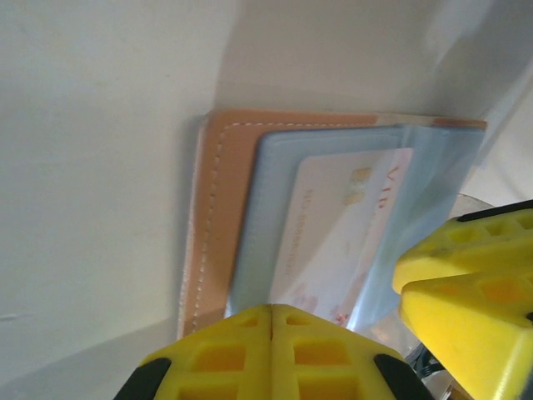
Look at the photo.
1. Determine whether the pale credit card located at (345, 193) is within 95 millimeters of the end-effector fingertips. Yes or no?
yes
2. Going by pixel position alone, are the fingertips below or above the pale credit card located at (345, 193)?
below
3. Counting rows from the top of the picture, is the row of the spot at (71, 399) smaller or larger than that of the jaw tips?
larger
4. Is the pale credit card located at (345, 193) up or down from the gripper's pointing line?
up
